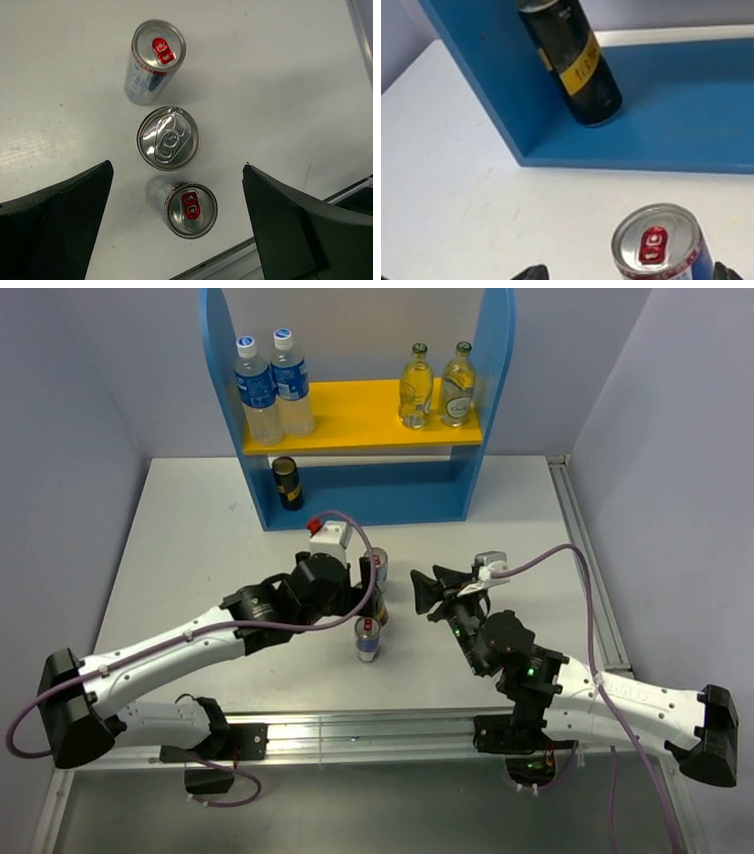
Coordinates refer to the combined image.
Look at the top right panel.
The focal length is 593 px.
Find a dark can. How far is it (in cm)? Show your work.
Position in the image: (569, 50)
Edges: (546, 64), (597, 38)
Apparent size = √((597 - 546)² + (64 - 38)²) = 57 px
True size ≈ 5.6 cm
Distance from the camera = focal length × true size / apparent size = 593 × 5.6 / 57 = 58.3 cm
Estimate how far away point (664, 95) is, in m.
0.64
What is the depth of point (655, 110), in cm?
62.3
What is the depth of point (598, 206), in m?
0.56
